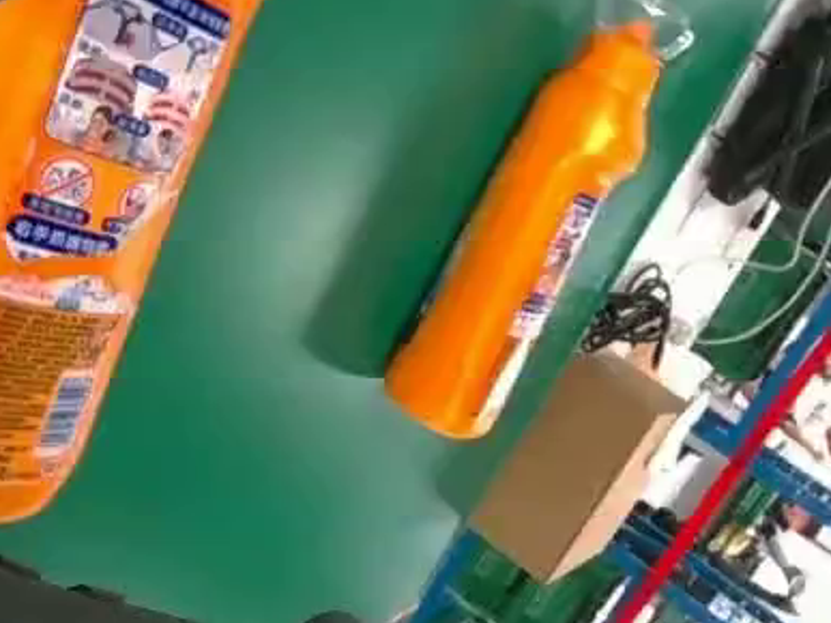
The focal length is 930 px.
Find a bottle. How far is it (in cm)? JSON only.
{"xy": [578, 147], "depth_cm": 55.3}
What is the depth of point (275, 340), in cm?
51.6
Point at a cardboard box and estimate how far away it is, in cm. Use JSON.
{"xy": [565, 488], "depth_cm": 98.9}
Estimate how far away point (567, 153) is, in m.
0.555
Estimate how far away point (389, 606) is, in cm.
103.9
